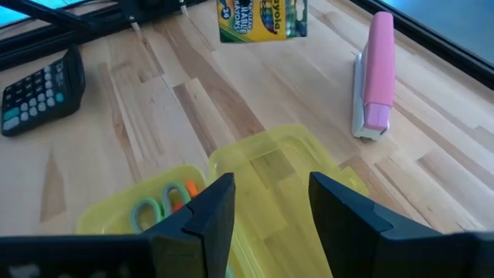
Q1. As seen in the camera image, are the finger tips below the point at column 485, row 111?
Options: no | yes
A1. yes

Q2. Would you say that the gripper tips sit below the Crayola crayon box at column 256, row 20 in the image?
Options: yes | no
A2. yes

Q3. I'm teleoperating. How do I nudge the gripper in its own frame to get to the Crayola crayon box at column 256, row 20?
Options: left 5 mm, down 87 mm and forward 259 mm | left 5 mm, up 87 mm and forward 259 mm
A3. left 5 mm, up 87 mm and forward 259 mm

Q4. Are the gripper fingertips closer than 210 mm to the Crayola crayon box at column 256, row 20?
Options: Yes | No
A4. No

